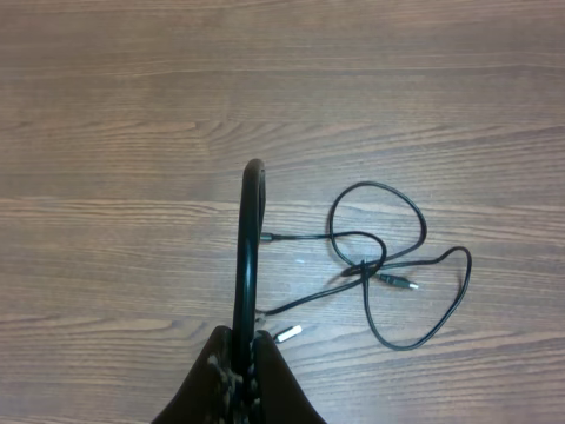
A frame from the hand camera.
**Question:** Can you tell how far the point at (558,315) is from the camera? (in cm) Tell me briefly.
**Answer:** The point at (558,315) appears at a camera distance of 50.8cm.

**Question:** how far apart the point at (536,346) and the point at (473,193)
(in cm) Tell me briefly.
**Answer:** The distance from the point at (536,346) to the point at (473,193) is 20.4cm.

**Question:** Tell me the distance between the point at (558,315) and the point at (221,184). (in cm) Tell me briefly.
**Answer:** The estimated distance from the point at (221,184) to the point at (558,315) is 46.4cm.

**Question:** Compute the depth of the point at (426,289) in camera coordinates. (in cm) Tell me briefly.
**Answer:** From the lens, the point at (426,289) is about 51.0cm away.

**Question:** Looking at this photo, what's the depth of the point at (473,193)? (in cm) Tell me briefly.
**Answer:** The distance from the camera to the point at (473,193) is 54.8cm.

